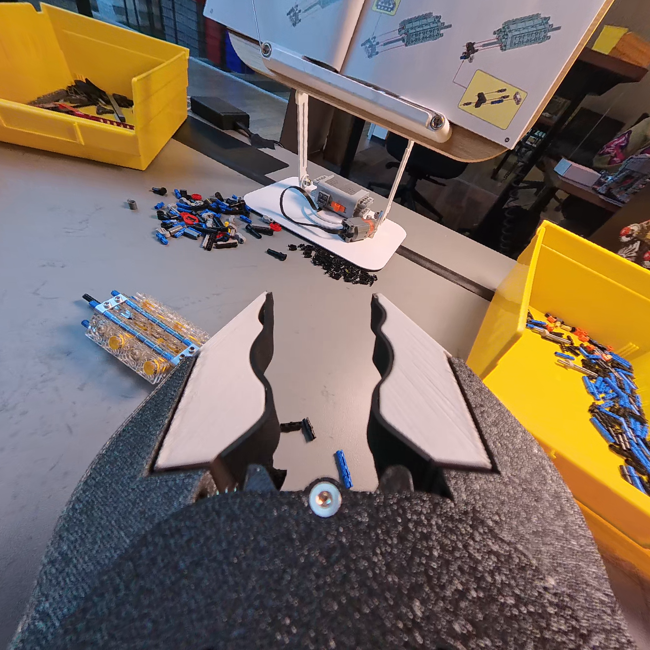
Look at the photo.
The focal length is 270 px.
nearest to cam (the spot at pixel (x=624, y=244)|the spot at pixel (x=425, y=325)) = The spot at pixel (x=425, y=325)
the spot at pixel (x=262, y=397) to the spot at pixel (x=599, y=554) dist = 28.3 centimeters
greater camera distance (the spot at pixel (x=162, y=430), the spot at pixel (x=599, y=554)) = The spot at pixel (x=599, y=554)
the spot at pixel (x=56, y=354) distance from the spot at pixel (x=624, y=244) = 62.7 centimeters
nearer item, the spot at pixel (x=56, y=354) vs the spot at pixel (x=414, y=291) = The spot at pixel (x=56, y=354)
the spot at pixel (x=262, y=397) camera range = 7.8 centimeters
